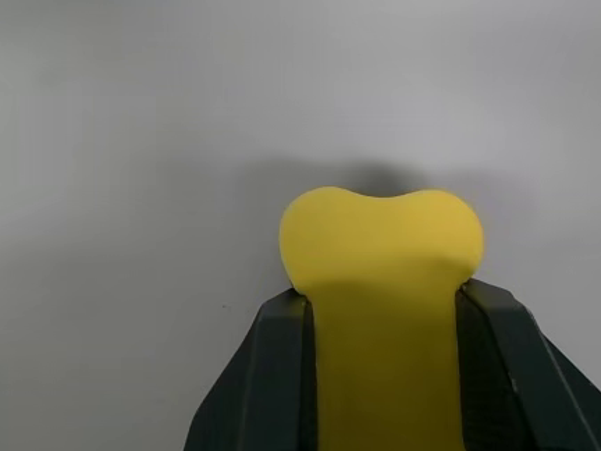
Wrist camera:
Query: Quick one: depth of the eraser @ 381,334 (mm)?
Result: 86
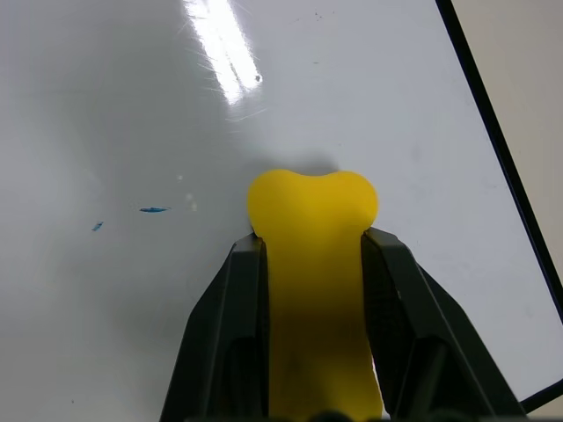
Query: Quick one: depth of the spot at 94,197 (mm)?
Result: 102
